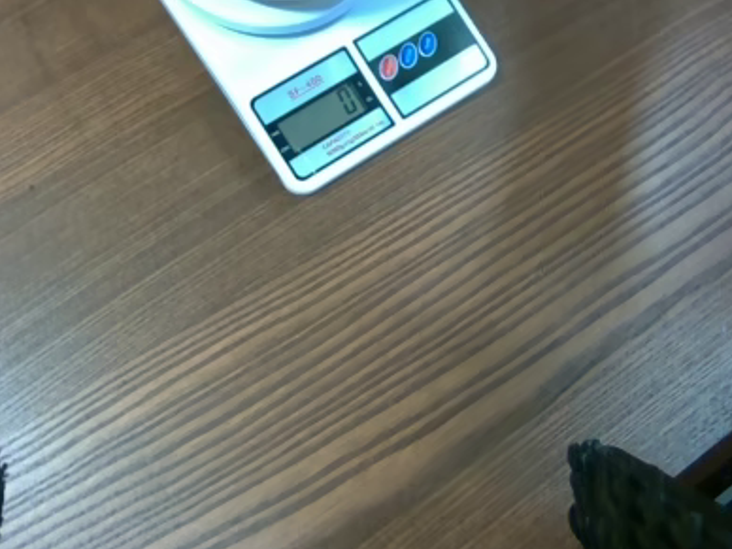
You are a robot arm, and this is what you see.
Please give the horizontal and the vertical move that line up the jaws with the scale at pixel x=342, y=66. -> 2.5cm right / 1.3cm up
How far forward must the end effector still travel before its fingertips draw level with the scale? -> 29.7cm
